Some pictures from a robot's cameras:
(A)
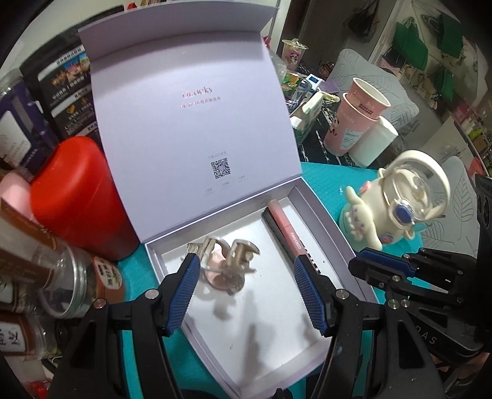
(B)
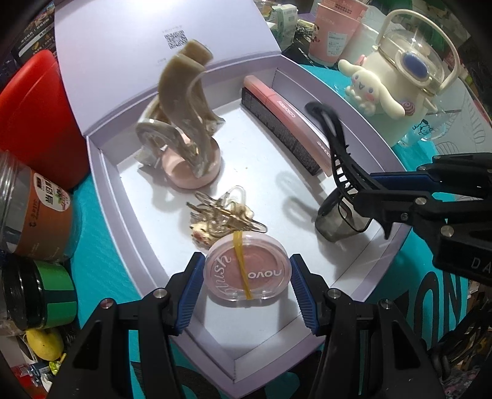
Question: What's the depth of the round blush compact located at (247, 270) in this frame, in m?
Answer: Roughly 0.110 m.

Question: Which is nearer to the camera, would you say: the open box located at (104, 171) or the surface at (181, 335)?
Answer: The surface at (181, 335).

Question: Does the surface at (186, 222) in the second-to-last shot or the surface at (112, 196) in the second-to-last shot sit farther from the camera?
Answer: The surface at (186, 222) in the second-to-last shot.

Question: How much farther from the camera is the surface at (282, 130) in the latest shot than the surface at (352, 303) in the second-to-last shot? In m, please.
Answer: 0.104 m.

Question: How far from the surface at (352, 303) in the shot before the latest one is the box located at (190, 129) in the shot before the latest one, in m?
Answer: Roughly 0.195 m.

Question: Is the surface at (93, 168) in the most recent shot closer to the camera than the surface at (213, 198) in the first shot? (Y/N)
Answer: Y.

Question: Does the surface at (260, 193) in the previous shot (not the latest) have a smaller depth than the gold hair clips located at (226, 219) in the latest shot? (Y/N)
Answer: N.

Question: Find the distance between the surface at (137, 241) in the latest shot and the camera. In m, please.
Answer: Roughly 0.120 m.

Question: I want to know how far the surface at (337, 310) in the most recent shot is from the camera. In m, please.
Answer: Roughly 0.064 m.

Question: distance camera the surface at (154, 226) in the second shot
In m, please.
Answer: Roughly 0.147 m.

